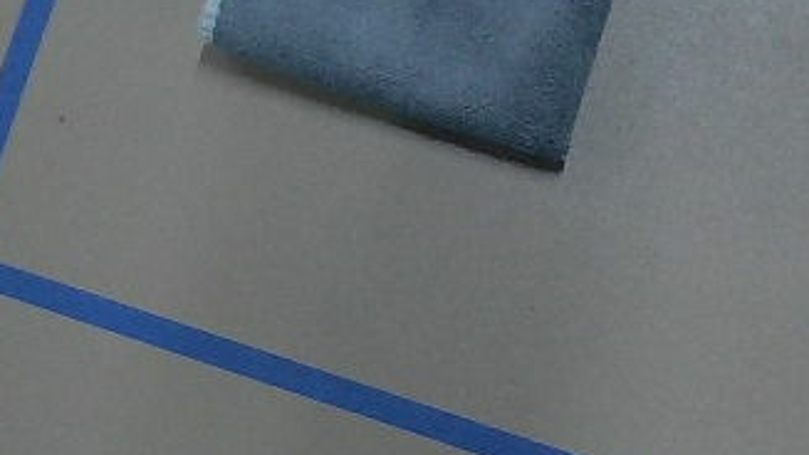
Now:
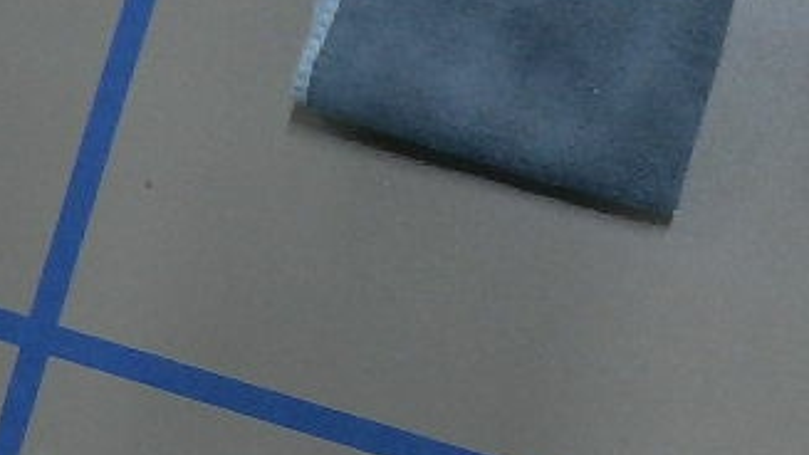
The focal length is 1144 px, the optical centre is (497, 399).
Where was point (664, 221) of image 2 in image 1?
[554, 168]
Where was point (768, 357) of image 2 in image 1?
[650, 301]
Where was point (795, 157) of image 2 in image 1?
[682, 109]
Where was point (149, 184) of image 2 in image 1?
[62, 118]
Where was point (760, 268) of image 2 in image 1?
[646, 215]
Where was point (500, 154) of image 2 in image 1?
[398, 97]
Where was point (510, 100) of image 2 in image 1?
[409, 45]
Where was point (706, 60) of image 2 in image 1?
[596, 12]
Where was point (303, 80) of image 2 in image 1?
[209, 20]
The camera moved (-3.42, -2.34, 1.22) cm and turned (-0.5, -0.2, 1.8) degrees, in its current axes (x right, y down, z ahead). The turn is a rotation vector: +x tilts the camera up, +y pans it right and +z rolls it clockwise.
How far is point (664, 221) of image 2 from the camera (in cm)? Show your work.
Same point in image 1: (554, 168)
Lens distortion: small
Without the rotation = (554, 168) rotated by (0.5, 0.2, -1.8) degrees = (551, 156)
Shift in x = 551 - 664 = -113 px
Pixels from centre = 551 - 497 = 54 px
Depth = (focal length * move right - pixels from centre * move ahead) / shift = (1144 * (-3.42) - 54 * 1.22) / (-113) = (-3912.48 - 65.88) / (-113) = -3978.36 / (-113) = 35.2 cm
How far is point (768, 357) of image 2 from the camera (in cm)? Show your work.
Same point in image 1: (650, 301)
Lens distortion: small
Without the rotation = (650, 301) rotated by (0.5, 0.2, -1.8) degrees = (651, 286)
Shift in x = 651 - 768 = -117 px
Pixels from centre = 651 - 497 = 154 px
Depth = (focal length * move right - pixels from centre * move ahead) / shift = (1144 * (-3.42) - 154 * 1.22) / (-117) = (-3912.48 - 187.88) / (-117) = -4100.36 / (-117) = 35.0 cm
